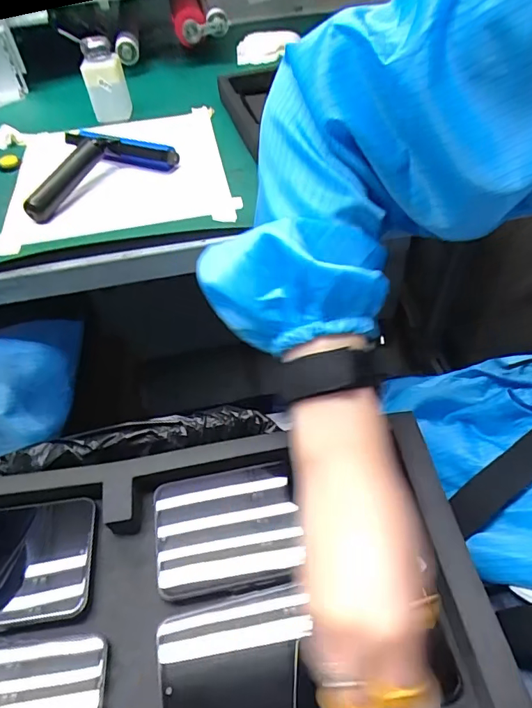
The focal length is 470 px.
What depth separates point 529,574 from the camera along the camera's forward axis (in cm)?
34.7

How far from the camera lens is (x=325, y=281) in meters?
0.23

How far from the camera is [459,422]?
1.428 ft

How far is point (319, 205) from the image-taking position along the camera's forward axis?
0.25 meters

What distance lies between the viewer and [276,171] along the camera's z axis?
27.3 cm

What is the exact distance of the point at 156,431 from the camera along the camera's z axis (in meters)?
0.47

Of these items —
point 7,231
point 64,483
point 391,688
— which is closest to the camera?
point 391,688

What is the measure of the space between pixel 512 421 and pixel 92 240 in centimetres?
45.0

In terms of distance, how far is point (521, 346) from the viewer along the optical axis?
106.9 cm

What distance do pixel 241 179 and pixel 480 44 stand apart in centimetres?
41.5

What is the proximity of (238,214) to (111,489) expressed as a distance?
1.122 ft

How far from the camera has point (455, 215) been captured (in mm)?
269

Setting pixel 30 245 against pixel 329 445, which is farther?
pixel 30 245

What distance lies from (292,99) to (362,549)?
24.2cm

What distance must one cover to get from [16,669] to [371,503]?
0.758ft

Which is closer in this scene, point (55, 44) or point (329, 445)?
point (329, 445)

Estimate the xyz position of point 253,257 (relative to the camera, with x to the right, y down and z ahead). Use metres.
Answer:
(-0.006, -0.050, 0.239)

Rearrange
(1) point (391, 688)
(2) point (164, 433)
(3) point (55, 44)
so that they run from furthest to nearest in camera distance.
(3) point (55, 44) > (2) point (164, 433) > (1) point (391, 688)

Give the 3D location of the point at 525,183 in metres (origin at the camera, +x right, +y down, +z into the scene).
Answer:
(0.133, -0.087, 0.239)

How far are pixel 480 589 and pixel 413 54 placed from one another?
28.8 cm

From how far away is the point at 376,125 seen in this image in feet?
0.83

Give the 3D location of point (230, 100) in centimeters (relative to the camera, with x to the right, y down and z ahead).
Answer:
(-5.8, -41.7, 76.4)

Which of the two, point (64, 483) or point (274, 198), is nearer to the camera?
point (274, 198)
